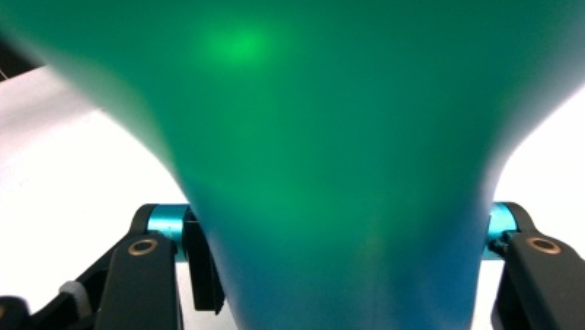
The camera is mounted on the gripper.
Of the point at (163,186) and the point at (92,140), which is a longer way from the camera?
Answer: The point at (92,140).
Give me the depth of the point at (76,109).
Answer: Approximately 0.326 m.
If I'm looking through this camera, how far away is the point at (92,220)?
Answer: Approximately 0.203 m.
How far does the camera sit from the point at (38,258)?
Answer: Approximately 0.186 m.
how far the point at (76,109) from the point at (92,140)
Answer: Approximately 0.078 m.
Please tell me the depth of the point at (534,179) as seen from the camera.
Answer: Approximately 0.179 m.
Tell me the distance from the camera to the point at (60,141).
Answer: Approximately 0.283 m.
